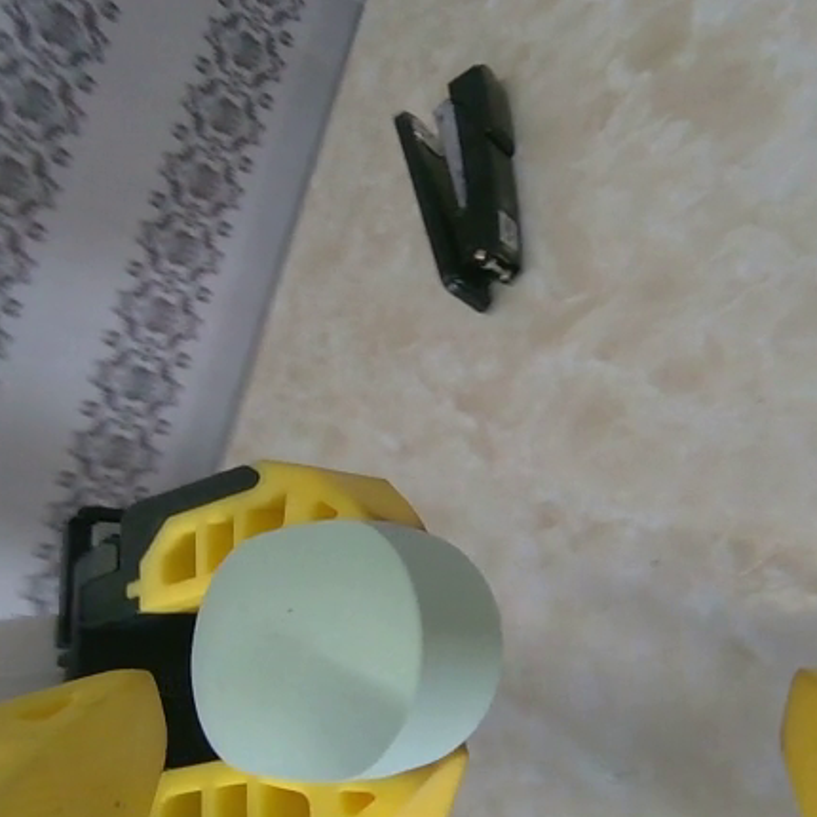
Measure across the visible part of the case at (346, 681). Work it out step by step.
True size: about 3.8 cm
Edges: (346, 521), (346, 781)
Size in pixels = 781 - 521 = 260 px
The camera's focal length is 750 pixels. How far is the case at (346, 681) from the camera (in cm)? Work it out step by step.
Depth = focal length * true size / size in pixels = 750 * 3.8 / 260 = 11.0 cm
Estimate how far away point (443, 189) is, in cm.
42.6
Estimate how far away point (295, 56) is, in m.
0.666
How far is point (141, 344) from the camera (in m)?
0.618
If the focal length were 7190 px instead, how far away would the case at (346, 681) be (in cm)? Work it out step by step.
Depth = focal length * true size / size in pixels = 7190 * 3.8 / 260 = 105.1 cm
